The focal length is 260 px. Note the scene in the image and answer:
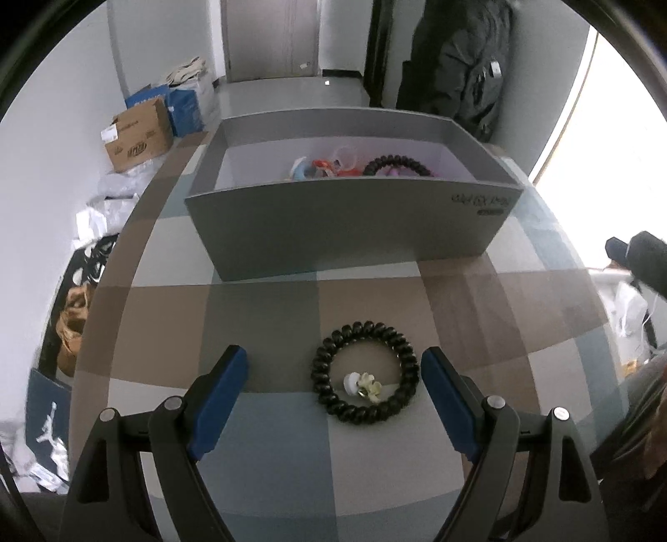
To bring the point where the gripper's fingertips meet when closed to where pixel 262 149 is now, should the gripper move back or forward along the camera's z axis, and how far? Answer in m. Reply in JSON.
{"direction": "forward", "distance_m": 0.037}

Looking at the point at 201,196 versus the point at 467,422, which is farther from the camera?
the point at 201,196

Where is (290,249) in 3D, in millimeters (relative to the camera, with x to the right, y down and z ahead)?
(-22, -18, 131)

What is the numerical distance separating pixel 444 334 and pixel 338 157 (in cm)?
14.9

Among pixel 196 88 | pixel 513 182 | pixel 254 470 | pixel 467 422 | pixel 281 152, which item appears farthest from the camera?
pixel 196 88

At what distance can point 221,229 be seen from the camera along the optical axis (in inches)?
4.30

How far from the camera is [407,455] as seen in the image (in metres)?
0.098

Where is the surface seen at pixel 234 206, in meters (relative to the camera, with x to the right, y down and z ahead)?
(-0.042, -0.033, 0.100)

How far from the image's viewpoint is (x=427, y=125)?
0.169 m

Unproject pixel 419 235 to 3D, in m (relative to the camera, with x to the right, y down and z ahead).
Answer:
(0.049, -0.028, 0.138)

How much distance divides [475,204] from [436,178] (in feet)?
0.116

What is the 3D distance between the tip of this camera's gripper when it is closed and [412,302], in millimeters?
54

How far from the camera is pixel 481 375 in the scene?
0.120 m

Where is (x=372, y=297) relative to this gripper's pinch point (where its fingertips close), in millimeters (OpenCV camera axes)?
(23, -27, 13)

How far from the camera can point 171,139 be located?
2.598 feet

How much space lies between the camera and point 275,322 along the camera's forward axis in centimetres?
13.2

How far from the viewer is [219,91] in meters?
1.564

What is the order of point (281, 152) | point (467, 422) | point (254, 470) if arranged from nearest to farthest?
1. point (467, 422)
2. point (254, 470)
3. point (281, 152)

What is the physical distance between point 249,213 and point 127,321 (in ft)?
0.357

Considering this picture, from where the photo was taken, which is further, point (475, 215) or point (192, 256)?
point (192, 256)

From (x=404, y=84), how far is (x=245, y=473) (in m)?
0.711

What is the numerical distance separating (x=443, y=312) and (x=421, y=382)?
45 millimetres

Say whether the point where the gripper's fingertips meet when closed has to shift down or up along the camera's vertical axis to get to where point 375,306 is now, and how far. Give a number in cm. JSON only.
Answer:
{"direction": "up", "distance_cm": 2.3}

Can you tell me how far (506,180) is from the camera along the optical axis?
127 millimetres

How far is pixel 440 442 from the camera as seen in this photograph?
0.330 ft

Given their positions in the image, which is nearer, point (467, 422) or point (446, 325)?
point (467, 422)

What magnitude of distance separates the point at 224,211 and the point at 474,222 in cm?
13.5
